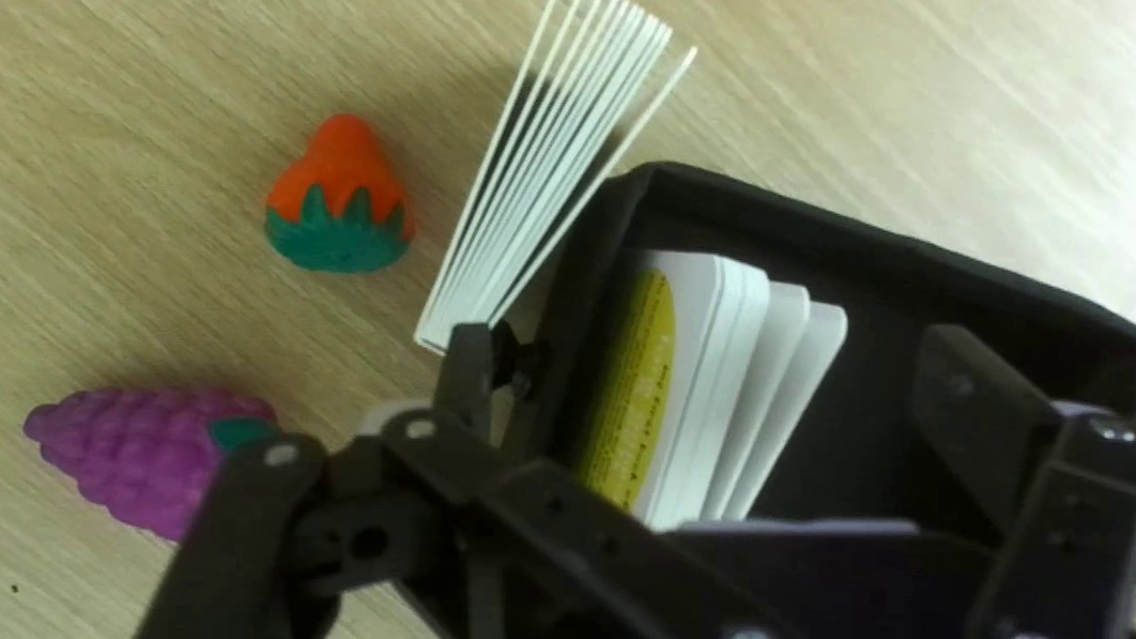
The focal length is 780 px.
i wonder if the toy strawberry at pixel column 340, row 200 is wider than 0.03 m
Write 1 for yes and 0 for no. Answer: 1
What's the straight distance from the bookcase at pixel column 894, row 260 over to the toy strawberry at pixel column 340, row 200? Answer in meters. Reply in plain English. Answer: The Euclidean distance from the bookcase at pixel column 894, row 260 to the toy strawberry at pixel column 340, row 200 measures 0.166 m.
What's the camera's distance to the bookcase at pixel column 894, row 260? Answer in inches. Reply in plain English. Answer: Looking through the camera, the bookcase at pixel column 894, row 260 is about 9.5 in away.
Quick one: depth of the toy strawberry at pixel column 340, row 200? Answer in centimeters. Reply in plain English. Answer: In camera coordinates, the toy strawberry at pixel column 340, row 200 has a depth of 22.0 cm.
